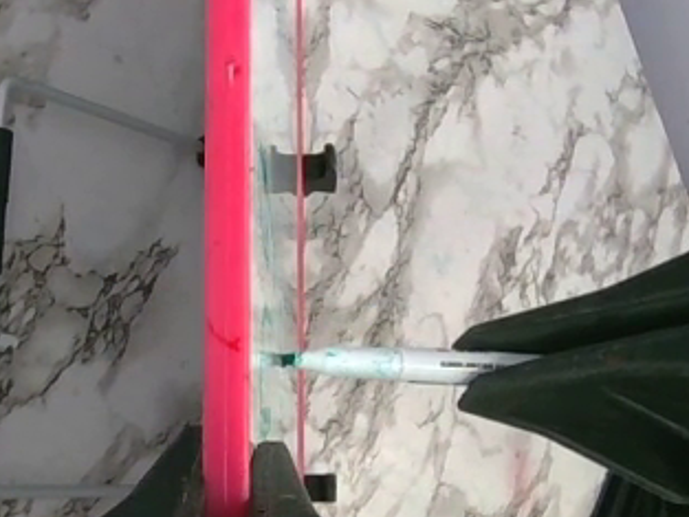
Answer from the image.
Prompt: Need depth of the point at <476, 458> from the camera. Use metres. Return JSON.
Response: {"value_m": 0.533}

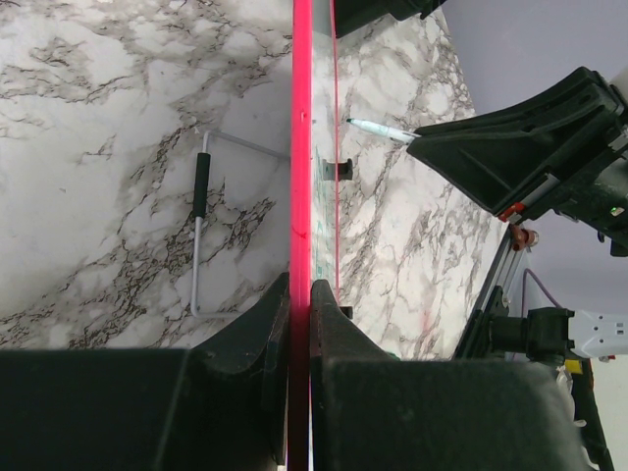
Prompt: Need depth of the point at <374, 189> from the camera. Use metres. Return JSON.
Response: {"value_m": 0.487}

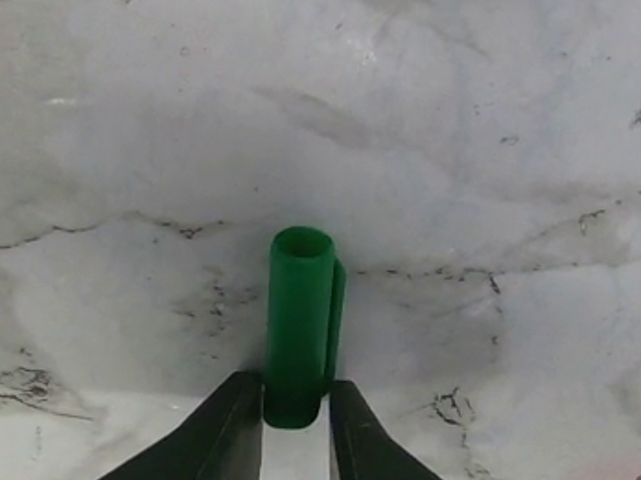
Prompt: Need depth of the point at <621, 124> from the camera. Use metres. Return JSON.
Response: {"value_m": 0.124}

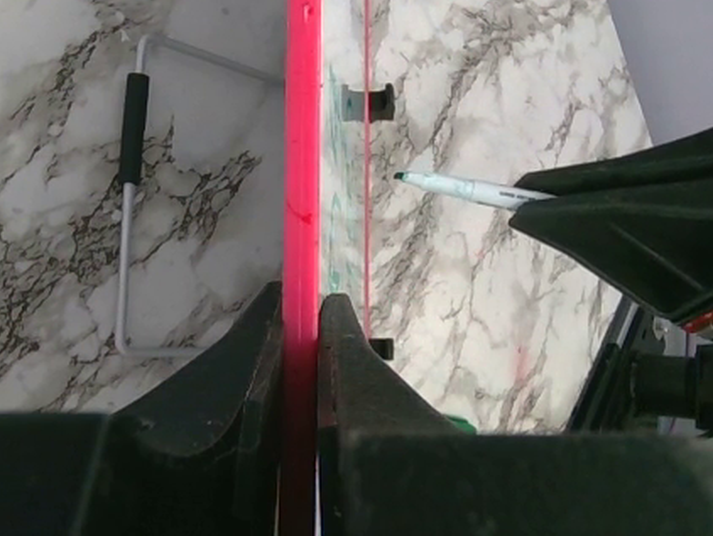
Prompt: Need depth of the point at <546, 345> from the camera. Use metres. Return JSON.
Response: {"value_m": 0.597}

